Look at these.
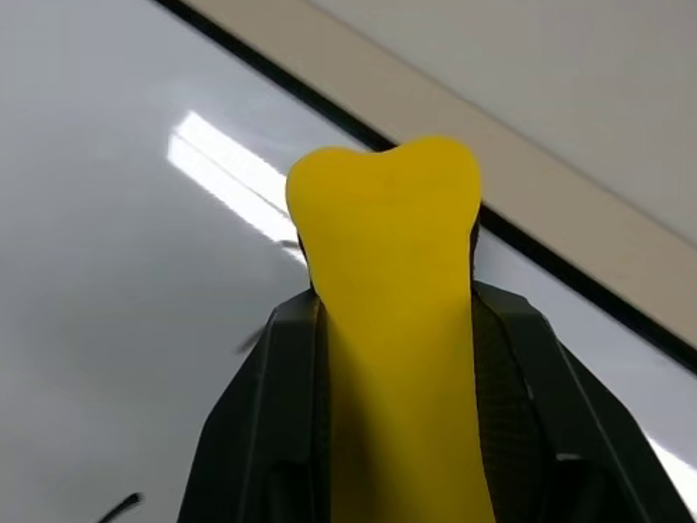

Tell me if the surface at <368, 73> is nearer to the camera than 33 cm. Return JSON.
{"estimate": true}
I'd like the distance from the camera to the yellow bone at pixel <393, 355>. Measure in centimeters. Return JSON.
{"estimate_cm": 8.9}
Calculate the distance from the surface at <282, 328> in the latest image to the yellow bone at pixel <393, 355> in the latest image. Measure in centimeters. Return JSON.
{"estimate_cm": 2.0}
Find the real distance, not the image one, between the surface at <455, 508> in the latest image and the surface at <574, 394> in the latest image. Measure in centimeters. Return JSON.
{"estimate_cm": 3.2}
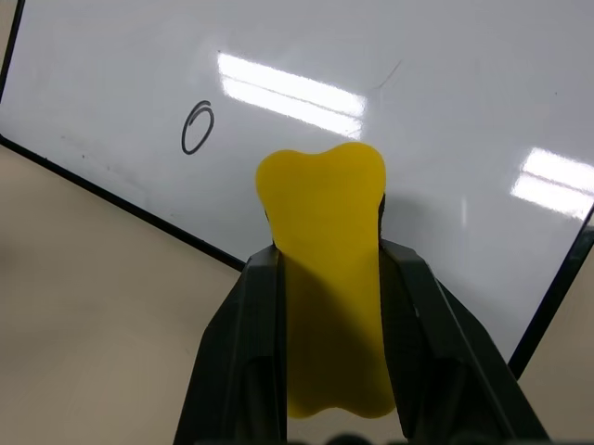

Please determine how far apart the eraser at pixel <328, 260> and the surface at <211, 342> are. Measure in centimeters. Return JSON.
{"estimate_cm": 3.9}
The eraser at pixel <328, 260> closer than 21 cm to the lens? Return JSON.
{"estimate": true}
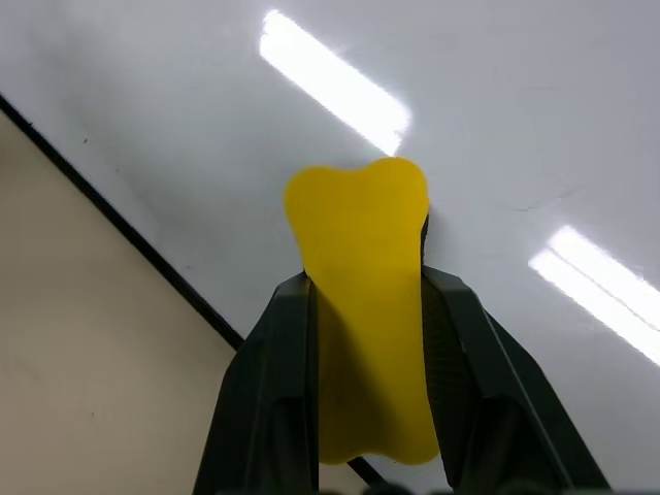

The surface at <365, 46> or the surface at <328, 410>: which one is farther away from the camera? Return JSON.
{"estimate": "surface at <365, 46>"}
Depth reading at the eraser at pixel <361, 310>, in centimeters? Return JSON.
{"estimate_cm": 9.1}
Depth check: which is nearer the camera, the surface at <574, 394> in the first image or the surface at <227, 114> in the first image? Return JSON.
{"estimate": "surface at <574, 394> in the first image"}
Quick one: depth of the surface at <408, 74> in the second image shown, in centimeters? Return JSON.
{"estimate_cm": 14.1}
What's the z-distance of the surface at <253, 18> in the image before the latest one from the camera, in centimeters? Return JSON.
{"estimate_cm": 15.8}
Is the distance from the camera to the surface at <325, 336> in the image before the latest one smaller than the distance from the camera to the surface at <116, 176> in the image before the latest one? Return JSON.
{"estimate": true}
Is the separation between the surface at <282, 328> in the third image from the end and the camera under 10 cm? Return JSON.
{"estimate": true}
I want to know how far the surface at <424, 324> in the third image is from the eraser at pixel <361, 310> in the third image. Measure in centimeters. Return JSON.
{"estimate_cm": 1.4}
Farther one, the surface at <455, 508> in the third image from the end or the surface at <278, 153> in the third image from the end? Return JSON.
{"estimate": "surface at <278, 153> in the third image from the end"}
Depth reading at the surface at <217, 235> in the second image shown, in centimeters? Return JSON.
{"estimate_cm": 17.2}
